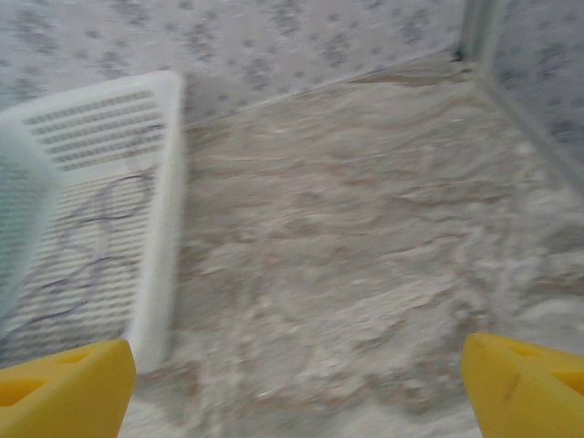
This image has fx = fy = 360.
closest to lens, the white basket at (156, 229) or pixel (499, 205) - the white basket at (156, 229)
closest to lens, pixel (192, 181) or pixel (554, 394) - pixel (554, 394)
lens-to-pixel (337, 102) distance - 48.6 cm
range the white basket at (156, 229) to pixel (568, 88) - 46.0 cm
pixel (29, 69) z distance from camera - 43.4 cm
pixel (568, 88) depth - 39.7 cm
